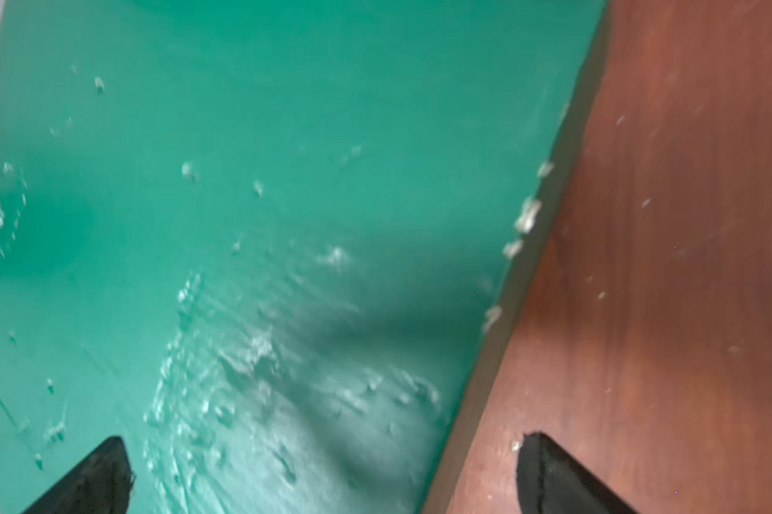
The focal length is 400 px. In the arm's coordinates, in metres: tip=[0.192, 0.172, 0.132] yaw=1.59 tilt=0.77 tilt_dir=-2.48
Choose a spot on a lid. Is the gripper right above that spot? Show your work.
Lid: pixel (241, 161)
Spot straight below the gripper: (353, 447)
Error right in the image ~ -0.043 m
Error up in the image ~ 0.079 m
Image right, in the arm's axes = (cos(yaw), sin(yaw)) = (cos(1.59), sin(1.59)) = (-0.019, 1.000)
Image up, in the arm's axes = (-sin(yaw), cos(yaw)) = (-1.000, -0.019)
Move = error right * image right + error up * image up = -0.043 * (-0.019, 1.000) + 0.079 * (-1.000, -0.019) = (-0.078, -0.045) m
Target = tip + move = (0.192, 0.172) + (-0.078, -0.045) = (0.114, 0.127) m
Length of the move = sqrt((-0.078)**2 + (-0.045)**2) = 0.090 m
Lined up (within 0.02 m)? 0.090 >= 0.02, so no
